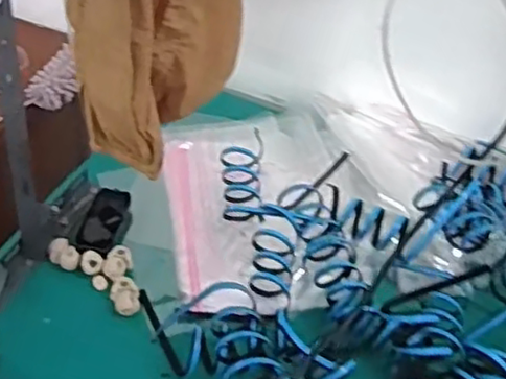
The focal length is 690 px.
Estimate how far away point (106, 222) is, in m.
0.927
